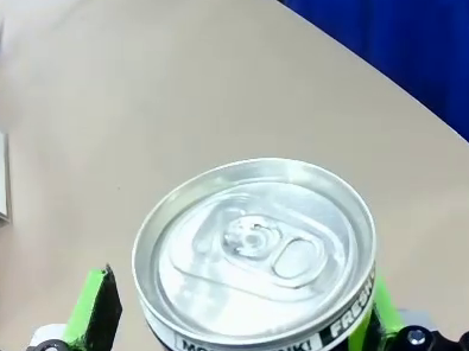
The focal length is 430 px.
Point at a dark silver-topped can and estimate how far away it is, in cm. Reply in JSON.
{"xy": [255, 256], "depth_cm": 9.7}
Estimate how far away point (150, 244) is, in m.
0.106
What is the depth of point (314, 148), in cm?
28.2
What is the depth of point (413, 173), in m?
0.248
